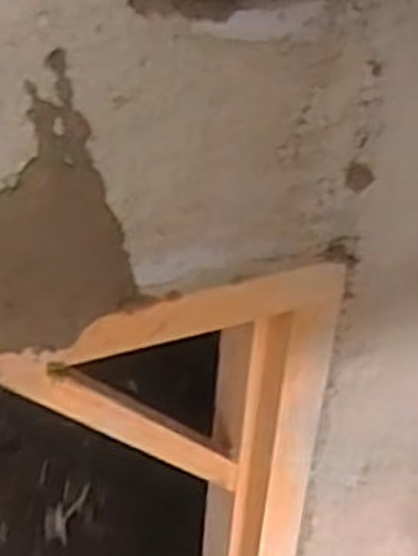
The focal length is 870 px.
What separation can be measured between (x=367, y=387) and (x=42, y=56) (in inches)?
16.93

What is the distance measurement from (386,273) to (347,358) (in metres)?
0.085

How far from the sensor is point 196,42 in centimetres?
51.3

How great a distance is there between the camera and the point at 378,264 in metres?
0.685

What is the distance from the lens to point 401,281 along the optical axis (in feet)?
2.323

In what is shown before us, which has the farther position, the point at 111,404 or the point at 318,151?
the point at 111,404

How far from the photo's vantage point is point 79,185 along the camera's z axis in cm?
54.1

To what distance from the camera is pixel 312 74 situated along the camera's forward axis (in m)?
0.558

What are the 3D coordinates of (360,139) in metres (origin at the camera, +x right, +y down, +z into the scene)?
(0.104, -0.096, 0.602)

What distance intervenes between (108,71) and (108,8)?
3.8 centimetres

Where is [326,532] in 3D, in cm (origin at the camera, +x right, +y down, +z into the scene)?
(11.4, 24.8, 89.7)

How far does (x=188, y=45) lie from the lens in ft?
1.681

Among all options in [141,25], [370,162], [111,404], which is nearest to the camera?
[141,25]

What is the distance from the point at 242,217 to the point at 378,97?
0.123 metres

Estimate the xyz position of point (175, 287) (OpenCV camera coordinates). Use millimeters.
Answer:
(-25, 6, 628)

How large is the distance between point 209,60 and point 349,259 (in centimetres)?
21.7

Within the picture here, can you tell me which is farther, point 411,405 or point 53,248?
point 411,405

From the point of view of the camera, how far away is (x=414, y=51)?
56.5 centimetres

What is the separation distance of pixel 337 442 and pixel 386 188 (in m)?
0.270

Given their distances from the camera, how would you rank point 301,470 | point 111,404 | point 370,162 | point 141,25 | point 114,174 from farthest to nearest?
point 301,470
point 111,404
point 370,162
point 114,174
point 141,25

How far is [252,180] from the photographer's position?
595 mm

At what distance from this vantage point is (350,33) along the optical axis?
0.549 meters

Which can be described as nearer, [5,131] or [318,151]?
[5,131]
